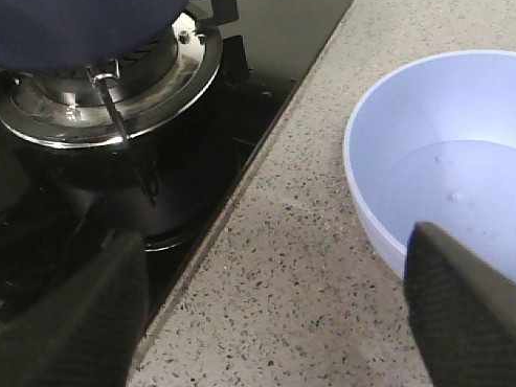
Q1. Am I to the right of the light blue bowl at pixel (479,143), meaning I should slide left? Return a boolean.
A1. false

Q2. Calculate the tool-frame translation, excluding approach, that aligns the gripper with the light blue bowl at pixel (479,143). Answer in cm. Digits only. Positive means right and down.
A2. (12.5, 5.0)

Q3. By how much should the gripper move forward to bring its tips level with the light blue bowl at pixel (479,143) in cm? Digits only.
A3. 19.0

